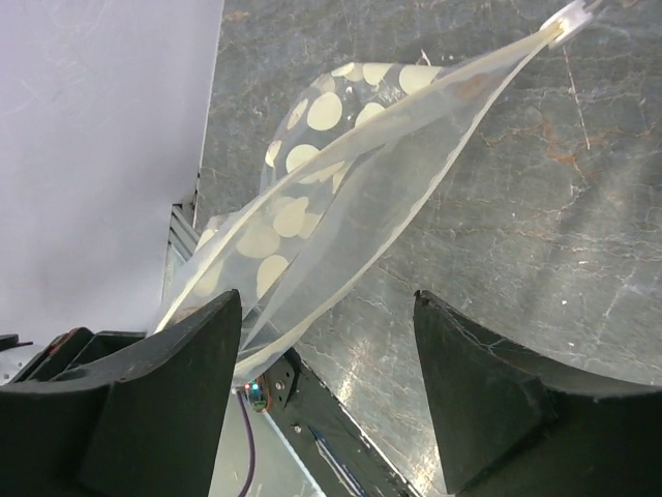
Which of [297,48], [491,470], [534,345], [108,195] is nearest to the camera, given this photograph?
[491,470]

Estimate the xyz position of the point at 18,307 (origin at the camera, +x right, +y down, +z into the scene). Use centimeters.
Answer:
(-50.0, 9.1, 63.8)

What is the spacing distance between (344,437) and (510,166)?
0.308 m

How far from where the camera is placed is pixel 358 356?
1.278ft

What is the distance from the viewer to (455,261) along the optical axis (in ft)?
0.987

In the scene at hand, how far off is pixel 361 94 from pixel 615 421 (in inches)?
10.61

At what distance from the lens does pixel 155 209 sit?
27.62 inches

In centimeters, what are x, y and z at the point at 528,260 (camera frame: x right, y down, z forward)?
(12.8, 0.7, 26.0)

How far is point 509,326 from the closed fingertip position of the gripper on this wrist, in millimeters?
179

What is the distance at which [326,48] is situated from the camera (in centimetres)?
38.3

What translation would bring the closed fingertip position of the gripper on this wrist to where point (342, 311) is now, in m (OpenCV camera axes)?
(0.014, 0.044, 0.251)

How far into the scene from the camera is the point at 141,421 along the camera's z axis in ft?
0.232

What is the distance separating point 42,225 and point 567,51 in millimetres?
686

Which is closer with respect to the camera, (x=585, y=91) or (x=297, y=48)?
(x=585, y=91)

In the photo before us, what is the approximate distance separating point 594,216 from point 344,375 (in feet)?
0.879

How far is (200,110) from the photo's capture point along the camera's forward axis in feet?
2.160

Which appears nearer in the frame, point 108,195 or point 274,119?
point 274,119

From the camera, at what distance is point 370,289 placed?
36.9cm

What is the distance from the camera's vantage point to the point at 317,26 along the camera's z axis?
15.34 inches

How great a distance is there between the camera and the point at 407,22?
31.2 cm

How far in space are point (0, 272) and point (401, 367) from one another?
2.010ft

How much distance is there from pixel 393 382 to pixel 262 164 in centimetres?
29.0

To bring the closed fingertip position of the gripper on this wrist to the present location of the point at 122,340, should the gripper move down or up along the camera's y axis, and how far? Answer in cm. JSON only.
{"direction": "down", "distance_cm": 3.7}

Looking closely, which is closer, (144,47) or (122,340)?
(122,340)

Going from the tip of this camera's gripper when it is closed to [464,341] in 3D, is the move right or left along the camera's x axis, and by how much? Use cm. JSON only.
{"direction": "right", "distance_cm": 3.3}

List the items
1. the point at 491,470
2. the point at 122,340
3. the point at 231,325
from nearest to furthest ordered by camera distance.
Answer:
the point at 491,470 < the point at 231,325 < the point at 122,340

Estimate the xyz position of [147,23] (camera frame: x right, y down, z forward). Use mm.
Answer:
(-254, -314, 554)
